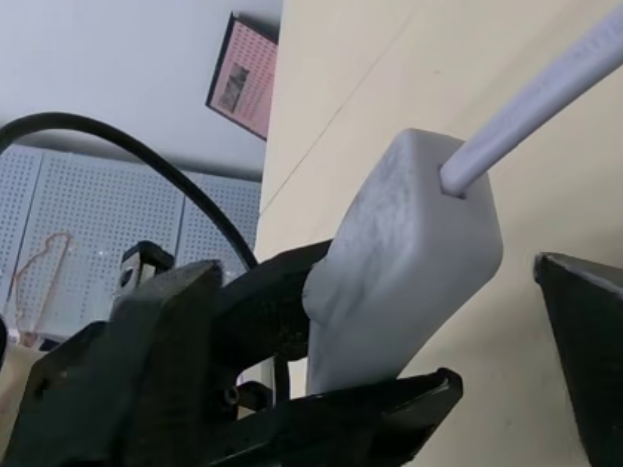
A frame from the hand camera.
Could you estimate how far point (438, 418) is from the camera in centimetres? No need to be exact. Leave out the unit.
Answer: 12
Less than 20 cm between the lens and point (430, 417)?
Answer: yep
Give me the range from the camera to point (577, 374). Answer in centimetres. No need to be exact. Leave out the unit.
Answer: 9
